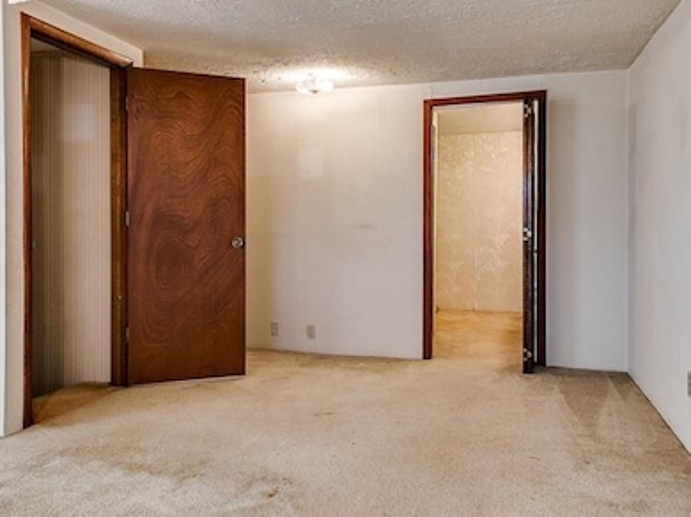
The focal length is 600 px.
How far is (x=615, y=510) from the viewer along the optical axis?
2217 millimetres

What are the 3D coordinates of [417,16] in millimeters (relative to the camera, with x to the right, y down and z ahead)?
(366, -1266, 3206)

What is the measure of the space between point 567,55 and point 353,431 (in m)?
2.79

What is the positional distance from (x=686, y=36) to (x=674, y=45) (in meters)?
0.24

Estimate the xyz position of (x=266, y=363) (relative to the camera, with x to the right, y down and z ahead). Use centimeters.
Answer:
(-61, 80, 453)

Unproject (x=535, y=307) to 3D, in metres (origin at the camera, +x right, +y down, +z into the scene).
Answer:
(1.36, 0.35, 4.48)

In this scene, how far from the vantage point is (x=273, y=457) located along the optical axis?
2644 millimetres

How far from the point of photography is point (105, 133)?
376cm

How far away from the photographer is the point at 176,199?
384 centimetres

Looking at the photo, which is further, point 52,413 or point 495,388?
point 495,388

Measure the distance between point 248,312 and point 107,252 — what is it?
1.65 metres

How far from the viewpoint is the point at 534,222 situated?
4400 millimetres

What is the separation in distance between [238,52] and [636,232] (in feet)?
9.30

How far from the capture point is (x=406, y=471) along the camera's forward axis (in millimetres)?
2528

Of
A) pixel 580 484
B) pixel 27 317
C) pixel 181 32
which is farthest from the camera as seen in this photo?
pixel 181 32

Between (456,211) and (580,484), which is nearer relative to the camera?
(580,484)

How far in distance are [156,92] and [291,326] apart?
87.6 inches

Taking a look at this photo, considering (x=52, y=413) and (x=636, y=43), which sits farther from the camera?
(x=636, y=43)

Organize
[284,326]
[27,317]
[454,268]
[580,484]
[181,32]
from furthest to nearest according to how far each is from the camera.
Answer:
[454,268] → [284,326] → [181,32] → [27,317] → [580,484]

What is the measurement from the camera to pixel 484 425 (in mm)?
3159

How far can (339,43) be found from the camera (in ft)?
12.1

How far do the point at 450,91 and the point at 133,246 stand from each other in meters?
2.66

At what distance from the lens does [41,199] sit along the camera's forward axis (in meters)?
3.82
